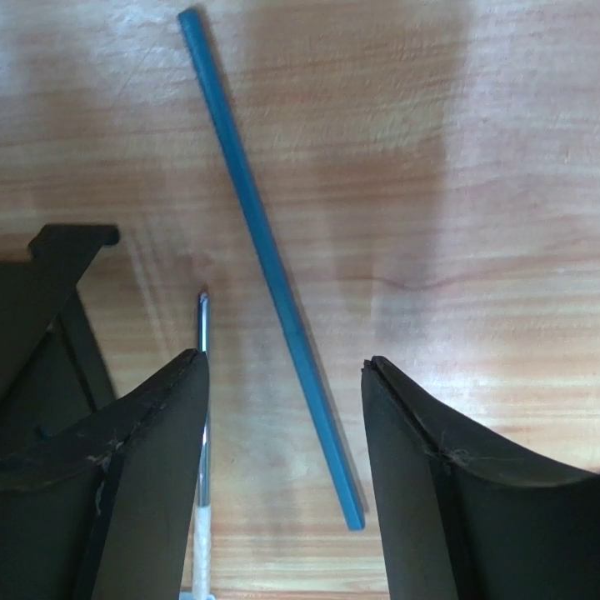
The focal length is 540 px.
Prompt: which way to nudge the arm for the blue chopstick, left or right
Tell me briefly.
Response: Left, judging by the image.

